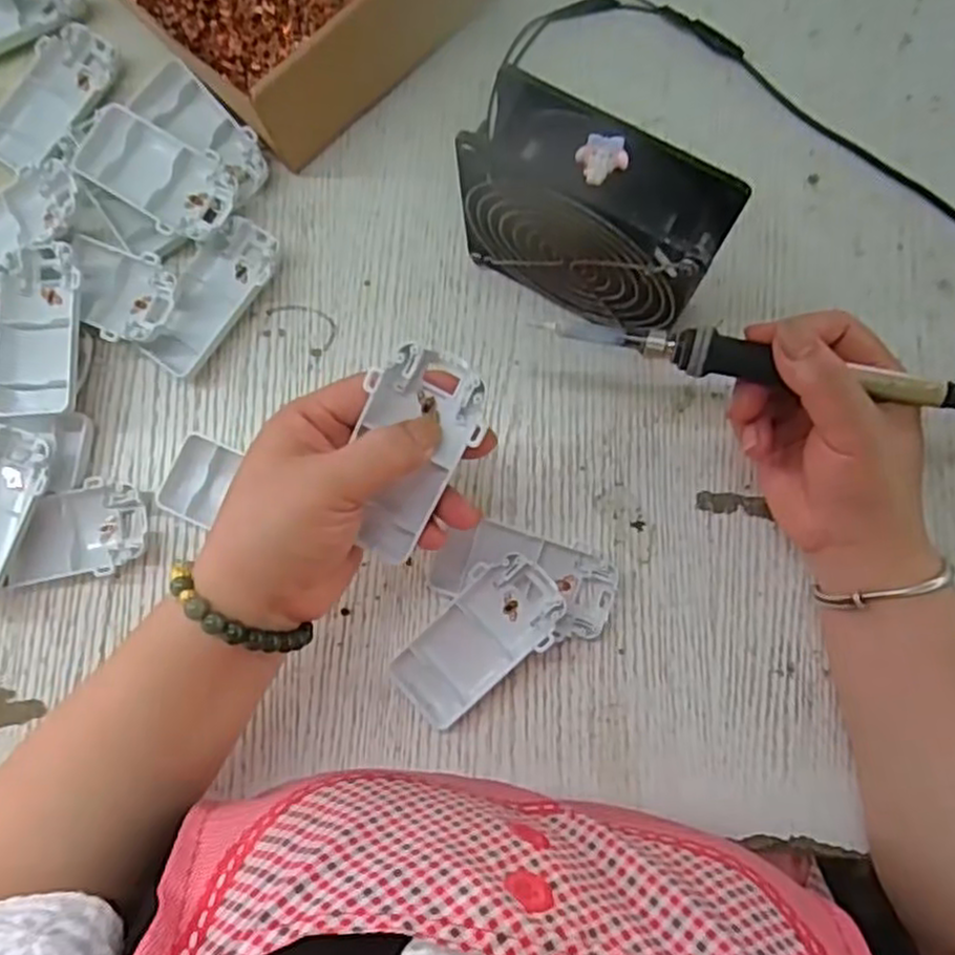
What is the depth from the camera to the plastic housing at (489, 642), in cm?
38.5
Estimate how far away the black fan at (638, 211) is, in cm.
36.1
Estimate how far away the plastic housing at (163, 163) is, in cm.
43.0
